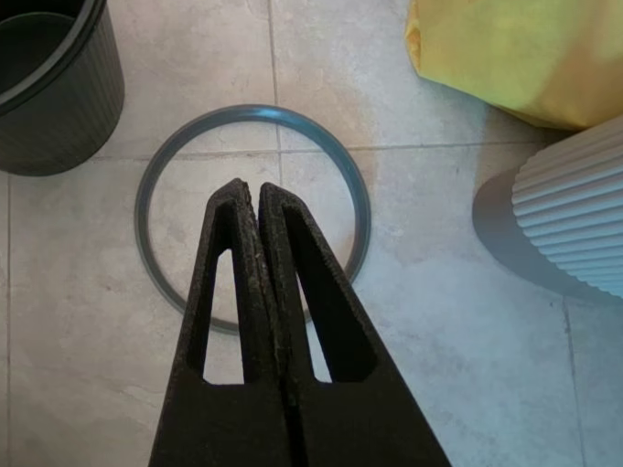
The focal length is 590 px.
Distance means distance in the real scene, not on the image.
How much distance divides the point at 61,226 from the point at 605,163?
51.8cm

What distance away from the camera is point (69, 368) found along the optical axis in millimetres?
609

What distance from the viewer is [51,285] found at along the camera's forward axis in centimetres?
61.6

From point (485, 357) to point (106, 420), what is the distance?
41.7 centimetres

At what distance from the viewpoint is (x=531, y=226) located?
592 mm

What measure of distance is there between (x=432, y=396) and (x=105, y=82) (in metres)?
0.472

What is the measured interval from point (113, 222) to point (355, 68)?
0.329m

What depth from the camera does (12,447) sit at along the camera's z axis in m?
0.588

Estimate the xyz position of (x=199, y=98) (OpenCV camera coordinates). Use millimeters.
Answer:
(-130, -156, 665)

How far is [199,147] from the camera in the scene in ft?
2.168

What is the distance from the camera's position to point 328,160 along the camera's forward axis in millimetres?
682

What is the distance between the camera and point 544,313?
705 mm

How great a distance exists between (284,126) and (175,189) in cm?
14.3

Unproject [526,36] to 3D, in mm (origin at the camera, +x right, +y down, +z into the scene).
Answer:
(192, -181, 576)

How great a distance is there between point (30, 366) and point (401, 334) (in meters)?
0.406

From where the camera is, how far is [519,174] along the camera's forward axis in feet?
1.999

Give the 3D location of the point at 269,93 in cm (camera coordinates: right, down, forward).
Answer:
(-5.1, -16.1, 67.8)

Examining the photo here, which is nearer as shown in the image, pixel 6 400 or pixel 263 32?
pixel 6 400

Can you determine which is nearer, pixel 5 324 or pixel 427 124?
pixel 5 324

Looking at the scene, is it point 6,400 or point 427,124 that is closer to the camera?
point 6,400

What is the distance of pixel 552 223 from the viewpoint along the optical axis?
55.8cm
